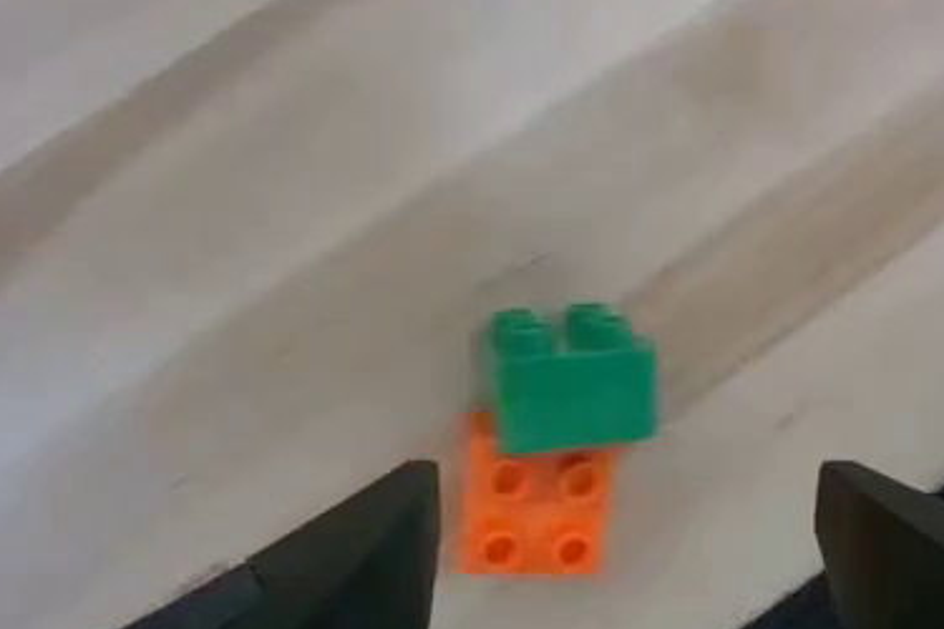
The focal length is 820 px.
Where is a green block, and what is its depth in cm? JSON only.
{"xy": [577, 376], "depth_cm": 15.9}
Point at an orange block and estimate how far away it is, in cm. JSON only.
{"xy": [537, 496], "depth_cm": 17.1}
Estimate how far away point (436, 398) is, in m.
0.185
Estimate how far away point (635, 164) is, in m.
0.183
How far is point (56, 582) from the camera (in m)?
0.176
